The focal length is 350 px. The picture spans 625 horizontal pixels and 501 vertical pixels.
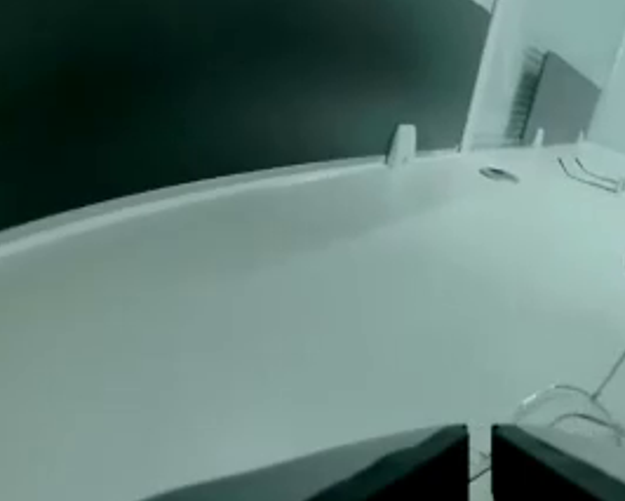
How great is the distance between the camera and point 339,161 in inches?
16.27

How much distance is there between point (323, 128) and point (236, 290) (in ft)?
0.74

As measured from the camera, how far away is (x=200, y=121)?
298 millimetres

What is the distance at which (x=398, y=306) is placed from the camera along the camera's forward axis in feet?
0.67

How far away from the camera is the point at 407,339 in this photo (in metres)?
0.18

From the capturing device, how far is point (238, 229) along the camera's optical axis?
28.4 cm

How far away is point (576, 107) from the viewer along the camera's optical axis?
2.884 feet

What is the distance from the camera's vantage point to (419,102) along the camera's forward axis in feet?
1.46

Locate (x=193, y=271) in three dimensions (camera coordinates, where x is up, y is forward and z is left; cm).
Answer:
(-1.2, 23.3, 7.3)

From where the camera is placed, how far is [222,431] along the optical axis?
0.14 metres

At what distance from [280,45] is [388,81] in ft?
0.49

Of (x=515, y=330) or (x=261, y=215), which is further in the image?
(x=261, y=215)

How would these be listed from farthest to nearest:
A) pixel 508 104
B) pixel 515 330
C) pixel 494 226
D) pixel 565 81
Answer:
1. pixel 565 81
2. pixel 508 104
3. pixel 494 226
4. pixel 515 330

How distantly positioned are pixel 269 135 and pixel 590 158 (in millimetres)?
962

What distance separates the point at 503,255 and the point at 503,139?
56.2 cm

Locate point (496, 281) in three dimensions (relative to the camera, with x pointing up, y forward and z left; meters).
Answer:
(-0.023, 0.229, -0.129)

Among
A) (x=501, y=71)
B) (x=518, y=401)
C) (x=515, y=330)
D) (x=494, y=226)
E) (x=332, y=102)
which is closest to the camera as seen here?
(x=518, y=401)

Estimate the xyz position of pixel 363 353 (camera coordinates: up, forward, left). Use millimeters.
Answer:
(-50, 172, -22)

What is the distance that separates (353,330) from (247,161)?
213 mm

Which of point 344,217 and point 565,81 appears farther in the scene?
point 565,81

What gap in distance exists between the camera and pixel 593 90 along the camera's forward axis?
93.4 centimetres

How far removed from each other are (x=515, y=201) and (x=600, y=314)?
9.35 inches

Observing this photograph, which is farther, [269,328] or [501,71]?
[501,71]
